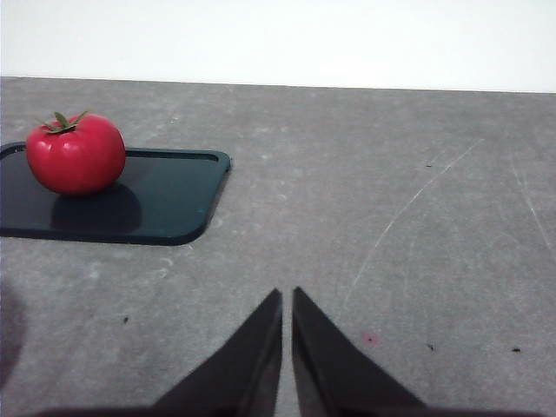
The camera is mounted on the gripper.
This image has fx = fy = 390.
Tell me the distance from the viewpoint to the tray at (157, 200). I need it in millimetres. It's roughly 374 millimetres from the lens.
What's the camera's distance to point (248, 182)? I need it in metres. I'd say 0.411 metres.
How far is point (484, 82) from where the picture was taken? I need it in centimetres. Maybe 66.5 centimetres.
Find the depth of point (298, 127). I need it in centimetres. That's 53.7 centimetres.
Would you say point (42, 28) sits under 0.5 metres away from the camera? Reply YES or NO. NO.
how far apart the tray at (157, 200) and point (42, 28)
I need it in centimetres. It comes to 50.8 centimetres.
